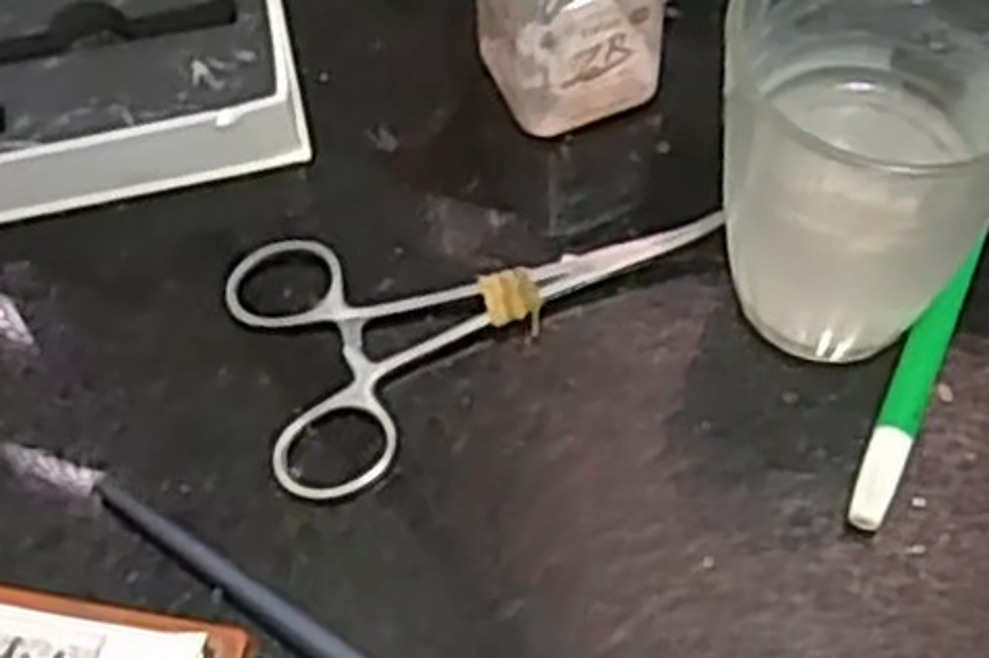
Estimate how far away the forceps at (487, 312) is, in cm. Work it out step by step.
Edge pixels: (237, 260), (721, 228)
Real size ≈ 12.2 cm
Size in pixels = √((721 − 237)² + (260 − 228)²) = 485 px
Focal length ≈ 1410 px
Depth = focal length × real size ÷ size in pixels = 1410 × 12.2 ÷ 485 = 35.5 cm
